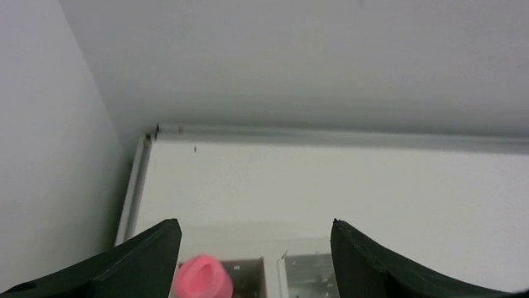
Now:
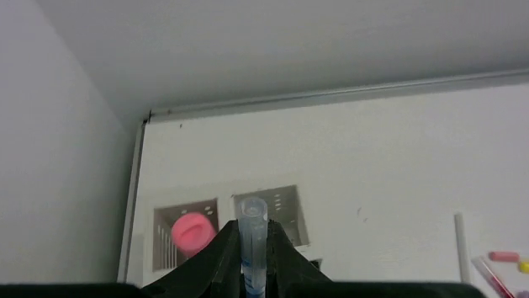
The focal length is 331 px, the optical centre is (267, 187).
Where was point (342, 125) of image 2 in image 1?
[379, 175]
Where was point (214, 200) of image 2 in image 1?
[260, 261]
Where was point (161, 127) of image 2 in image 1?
[172, 147]
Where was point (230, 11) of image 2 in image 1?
[279, 30]
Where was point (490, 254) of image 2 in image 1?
out of view
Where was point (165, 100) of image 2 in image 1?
[177, 116]
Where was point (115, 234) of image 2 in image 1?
hidden
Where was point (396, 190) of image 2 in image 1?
[439, 258]
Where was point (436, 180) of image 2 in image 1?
[480, 251]
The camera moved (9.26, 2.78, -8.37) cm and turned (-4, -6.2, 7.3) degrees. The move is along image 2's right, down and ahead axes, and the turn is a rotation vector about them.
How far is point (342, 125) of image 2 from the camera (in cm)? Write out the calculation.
In image 1: (379, 175)
Lens distortion: small
With the camera's turn undone = (379, 175) rotated by (4, 6.2, -7.3) degrees = (417, 134)
Disparity in x = 417 - 342 = 75 px
Pixels from centre = 417 - 267 = 150 px
Depth = (focal length * move right - pixels from centre * move ahead) / disparity = (331 * 9.26 - 150 * (-8.37)) / 75 = (3065.06 - (-1255.5)) / 75 = 4320.56 / 75 = 57.6 cm
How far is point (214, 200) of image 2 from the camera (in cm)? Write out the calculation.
In image 1: (260, 261)
Lens distortion: small
With the camera's turn undone = (260, 261) rotated by (4, 6.2, -7.3) degrees = (304, 235)
Disparity in x = 304 - 214 = 90 px
Pixels from centre = 304 - 267 = 37 px
Depth = (focal length * move right - pixels from centre * move ahead) / disparity = (331 * 9.26 - 37 * (-8.37)) / 90 = (3065.06 - (-309.69)) / 90 = 3374.75 / 90 = 37.5 cm
